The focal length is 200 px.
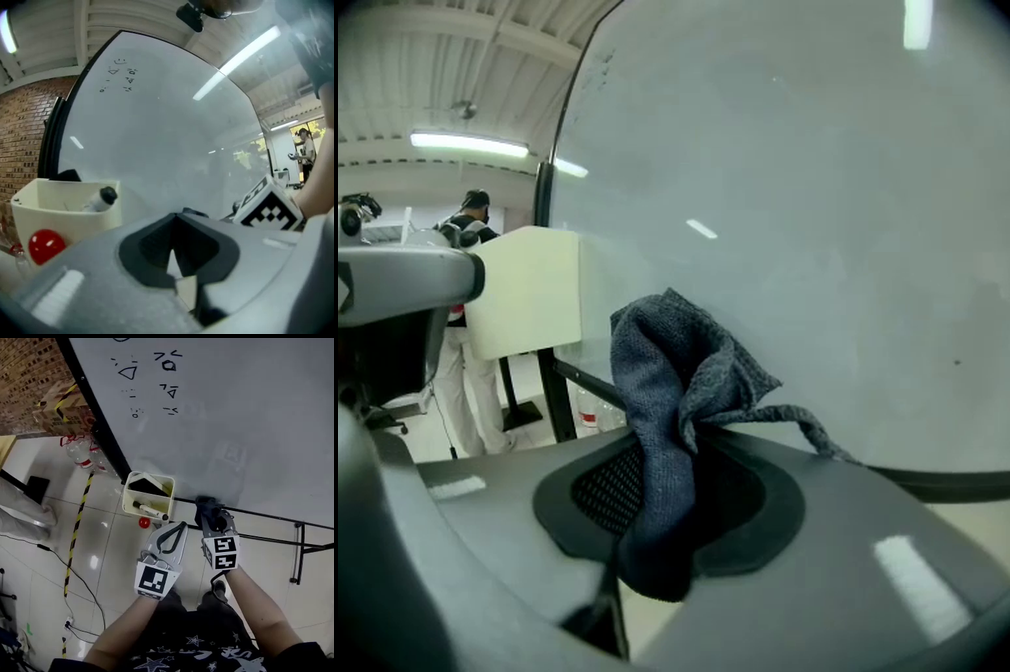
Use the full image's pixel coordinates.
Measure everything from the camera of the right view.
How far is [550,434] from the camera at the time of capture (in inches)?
38.05

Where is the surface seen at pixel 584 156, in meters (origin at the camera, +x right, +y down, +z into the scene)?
(-0.114, -0.226, 0.187)

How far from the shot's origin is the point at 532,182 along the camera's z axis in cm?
188.3

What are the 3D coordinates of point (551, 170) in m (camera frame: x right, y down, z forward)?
(-0.191, -0.257, 0.225)

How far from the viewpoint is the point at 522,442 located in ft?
2.835

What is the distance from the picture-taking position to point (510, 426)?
931 mm

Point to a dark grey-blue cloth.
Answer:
(671, 432)

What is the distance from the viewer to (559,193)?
8.90 inches

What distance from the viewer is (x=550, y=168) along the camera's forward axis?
0.223 m

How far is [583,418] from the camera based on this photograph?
921 mm

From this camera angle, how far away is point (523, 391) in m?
1.246
